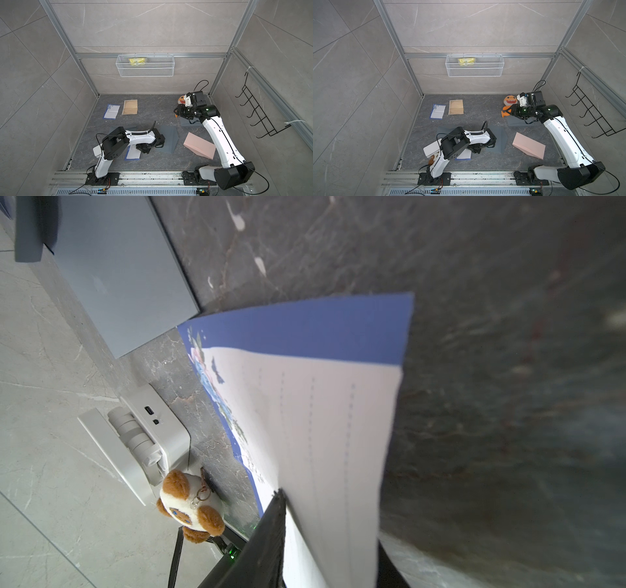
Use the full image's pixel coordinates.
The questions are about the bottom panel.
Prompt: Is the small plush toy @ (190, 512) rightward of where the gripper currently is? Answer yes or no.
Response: no

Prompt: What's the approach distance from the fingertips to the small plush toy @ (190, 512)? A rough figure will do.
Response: 8 centimetres

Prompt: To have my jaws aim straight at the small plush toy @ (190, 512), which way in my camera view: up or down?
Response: down

